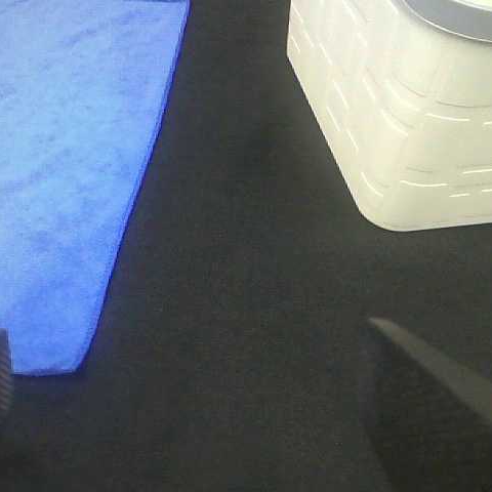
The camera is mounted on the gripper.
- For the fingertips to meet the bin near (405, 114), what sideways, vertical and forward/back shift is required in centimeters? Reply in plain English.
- In the tool frame, the bin near (405, 114) is offset from the fingertips by 15.8cm to the right, 2.0cm up and 24.9cm forward.
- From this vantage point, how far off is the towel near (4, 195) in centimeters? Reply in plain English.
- Seen from the camera, the towel near (4, 195) lies at a depth of 46.6cm.
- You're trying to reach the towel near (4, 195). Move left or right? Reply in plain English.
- From the hand's current position, the towel near (4, 195) is to the left.
